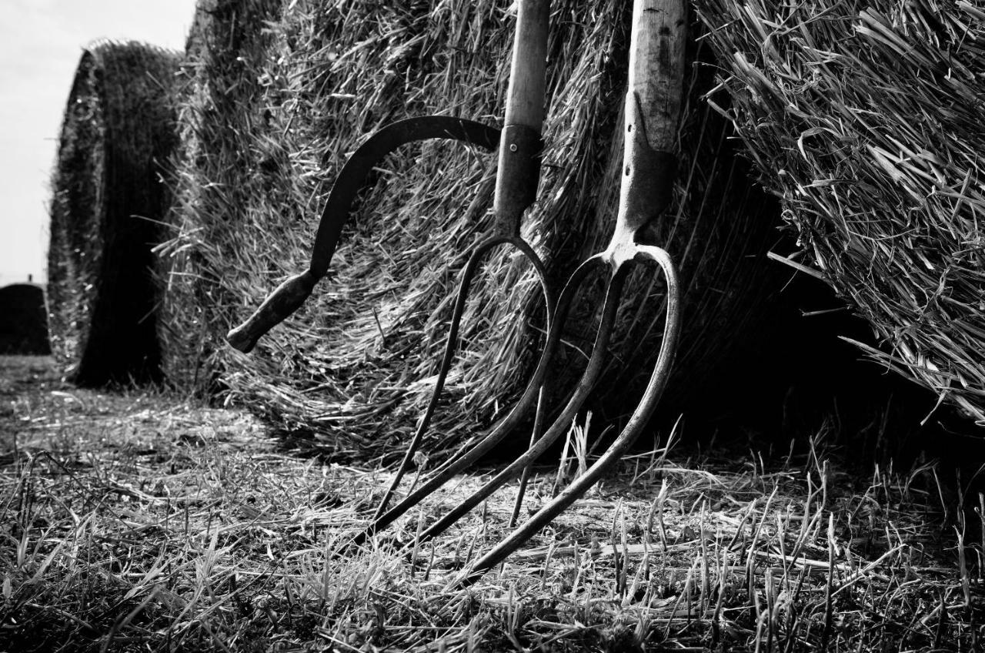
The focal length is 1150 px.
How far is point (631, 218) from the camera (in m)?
0.97
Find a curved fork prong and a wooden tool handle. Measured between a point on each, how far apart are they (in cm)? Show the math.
Curved fork prong: at (619, 441), depth: about 88.5 cm
Wooden tool handle: at (272, 311), depth: about 118.0 cm
Difference across the image: about 33.8 cm
Depth difference = 118.0 - 88.5 = 29.5 cm
Straight-line distance = sqrt(difference across the image^2 + depth difference^2) = sqrt(33.8^2 + 29.5^2) = 44.9 cm
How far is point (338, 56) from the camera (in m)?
1.45
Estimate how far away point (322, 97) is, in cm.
147.9
